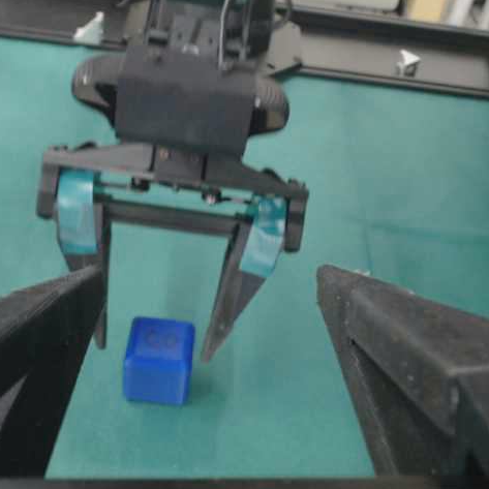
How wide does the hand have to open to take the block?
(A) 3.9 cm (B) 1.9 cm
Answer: A
